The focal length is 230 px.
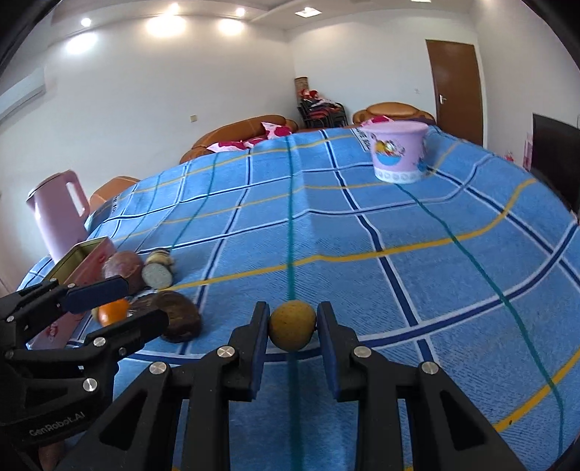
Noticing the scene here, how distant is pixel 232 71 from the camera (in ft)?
8.712

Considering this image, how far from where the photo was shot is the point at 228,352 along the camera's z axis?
0.244 ft

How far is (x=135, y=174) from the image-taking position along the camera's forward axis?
1.997m

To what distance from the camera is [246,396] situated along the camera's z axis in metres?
0.062

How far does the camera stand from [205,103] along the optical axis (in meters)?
2.482

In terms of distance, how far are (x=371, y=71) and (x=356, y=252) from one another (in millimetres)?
4296

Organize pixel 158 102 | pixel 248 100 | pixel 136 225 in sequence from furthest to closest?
pixel 248 100 > pixel 158 102 > pixel 136 225

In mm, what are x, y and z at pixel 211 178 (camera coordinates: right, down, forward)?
(-155, -116, 423)

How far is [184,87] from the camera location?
2.181 metres

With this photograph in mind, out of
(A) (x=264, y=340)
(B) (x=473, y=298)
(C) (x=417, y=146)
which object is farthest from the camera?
(C) (x=417, y=146)

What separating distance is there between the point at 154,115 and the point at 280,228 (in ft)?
8.905

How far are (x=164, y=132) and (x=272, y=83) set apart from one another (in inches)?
85.44

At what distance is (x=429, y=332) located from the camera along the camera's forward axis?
107 millimetres

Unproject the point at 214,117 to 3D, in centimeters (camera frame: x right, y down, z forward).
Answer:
(-101.2, -161.2, 266.0)

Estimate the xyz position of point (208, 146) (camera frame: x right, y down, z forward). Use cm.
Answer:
(-94.7, -105.7, 240.1)

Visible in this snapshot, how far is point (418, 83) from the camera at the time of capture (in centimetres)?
272.7

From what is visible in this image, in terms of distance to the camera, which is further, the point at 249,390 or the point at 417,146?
the point at 417,146

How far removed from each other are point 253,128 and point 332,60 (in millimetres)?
2226

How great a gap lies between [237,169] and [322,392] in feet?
1.322

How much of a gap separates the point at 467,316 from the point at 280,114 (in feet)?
13.570

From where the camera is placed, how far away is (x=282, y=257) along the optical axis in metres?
0.197

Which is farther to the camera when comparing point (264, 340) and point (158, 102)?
point (158, 102)

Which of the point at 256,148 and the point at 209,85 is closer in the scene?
the point at 256,148
